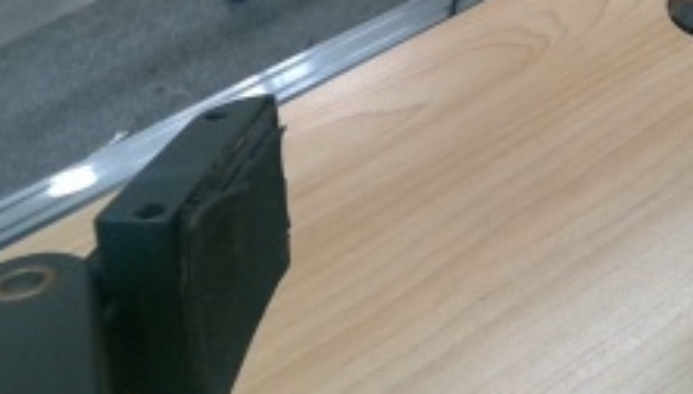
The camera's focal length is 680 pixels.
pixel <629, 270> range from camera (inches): 11.4
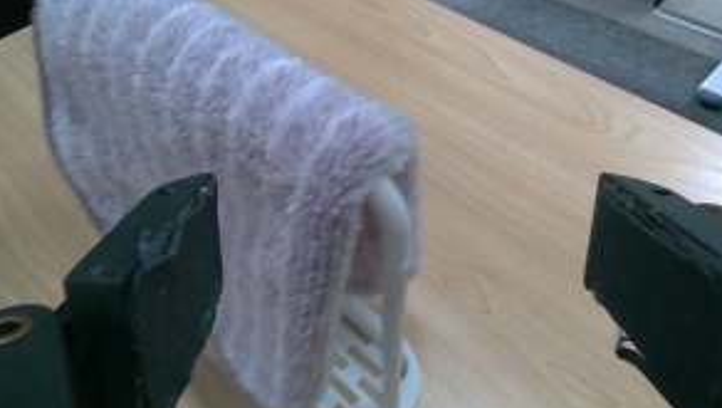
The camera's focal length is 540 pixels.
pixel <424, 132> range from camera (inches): 15.2
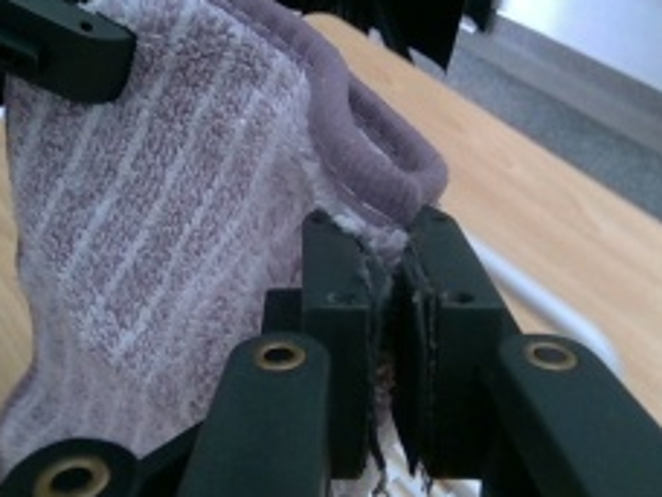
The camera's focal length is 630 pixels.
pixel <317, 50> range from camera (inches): 5.2
